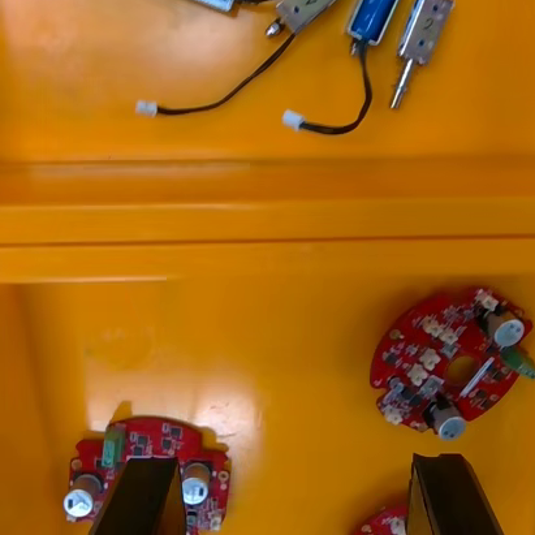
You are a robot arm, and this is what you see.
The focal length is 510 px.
Question: Edge to edge, how wide is the circuit board seen at x=415, y=363 (mm)? No need to be exact. Say it as you would aloud.
Answer: ninety-three millimetres

Question: Camera distance of the circuit board seen at x=415, y=363 (mm)? No need to be exact. Say it as you would aloud.
Answer: two hundred seventy-three millimetres

